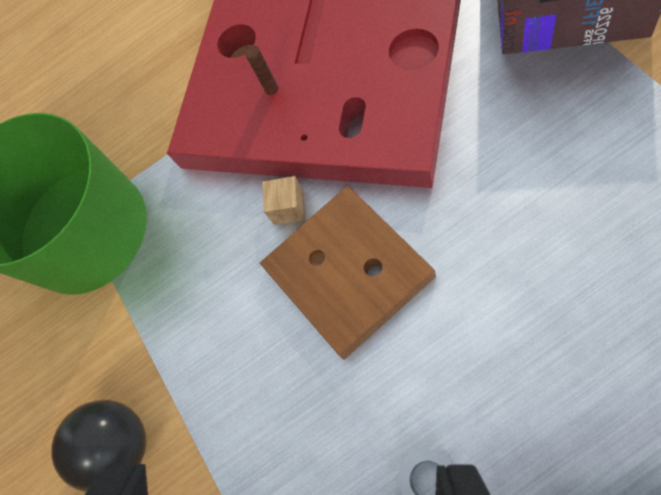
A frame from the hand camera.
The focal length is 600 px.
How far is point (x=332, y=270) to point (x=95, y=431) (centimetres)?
13 centimetres
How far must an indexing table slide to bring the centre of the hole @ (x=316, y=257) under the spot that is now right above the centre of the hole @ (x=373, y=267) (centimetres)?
3 centimetres
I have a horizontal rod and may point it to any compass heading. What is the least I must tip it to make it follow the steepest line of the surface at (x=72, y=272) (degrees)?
87 deg
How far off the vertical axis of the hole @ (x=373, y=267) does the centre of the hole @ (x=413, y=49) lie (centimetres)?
13 centimetres
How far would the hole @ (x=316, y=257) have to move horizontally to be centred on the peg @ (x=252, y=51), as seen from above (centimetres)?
11 centimetres
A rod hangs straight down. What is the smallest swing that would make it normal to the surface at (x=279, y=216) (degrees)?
90 deg
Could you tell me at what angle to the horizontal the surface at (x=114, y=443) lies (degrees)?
50 deg
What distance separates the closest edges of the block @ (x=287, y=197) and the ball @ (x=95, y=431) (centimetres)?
12 centimetres
